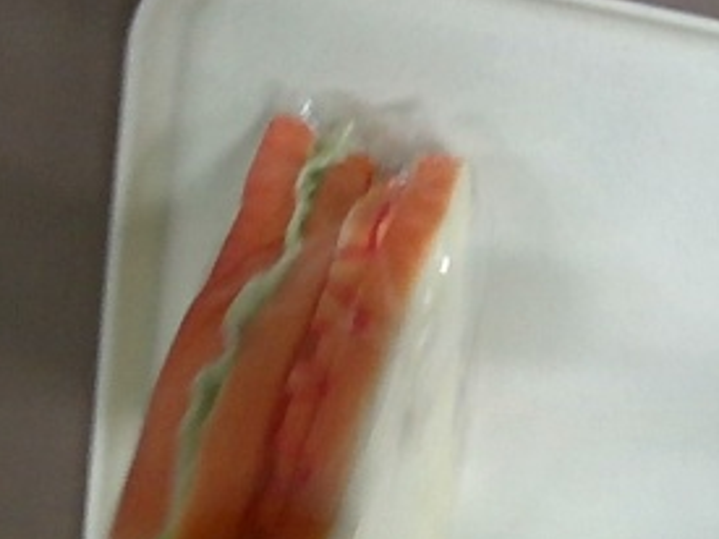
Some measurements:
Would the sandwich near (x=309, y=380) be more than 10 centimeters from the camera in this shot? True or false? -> true
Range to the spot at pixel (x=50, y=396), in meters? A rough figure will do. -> 0.29 meters
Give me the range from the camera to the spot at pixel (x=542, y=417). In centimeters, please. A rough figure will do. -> 28 centimeters
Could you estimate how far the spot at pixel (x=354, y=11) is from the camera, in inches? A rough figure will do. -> 9 inches
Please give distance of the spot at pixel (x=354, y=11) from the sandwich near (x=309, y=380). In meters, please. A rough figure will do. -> 0.09 meters
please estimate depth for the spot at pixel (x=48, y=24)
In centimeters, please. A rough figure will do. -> 25 centimeters
